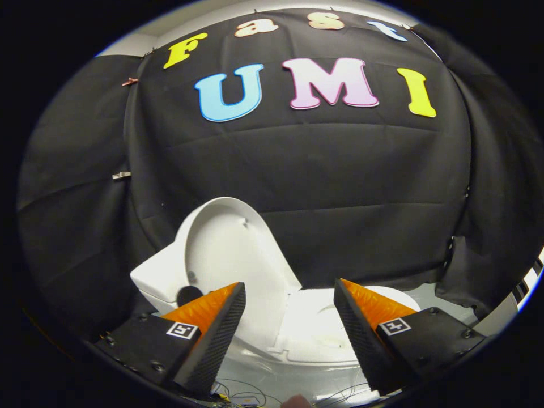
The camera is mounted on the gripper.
**does the white seat at [312, 331] sit closer to the lens than the small square marker at [182, 330] does
Format: JSON**
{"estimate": false}

**How far from the camera would you say pixel [372, 170] is (metres)? Format: JSON**
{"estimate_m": 0.640}

**Range to pixel [327, 132] (metres)? Format: JSON**
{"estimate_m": 0.626}

**Pixel [182, 103] is how far from the camera (metres)? Format: JSON**
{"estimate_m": 0.661}

**Report the depth value at pixel [286, 184]. (in metres) Format: JSON**
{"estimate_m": 0.714}

**Give the depth of pixel [399, 216] relative to the camera. (in metres) Format: JSON**
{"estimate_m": 0.675}

**I want to know how far pixel [443, 229] is from the camera. (in metres) Format: JSON**
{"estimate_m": 0.645}

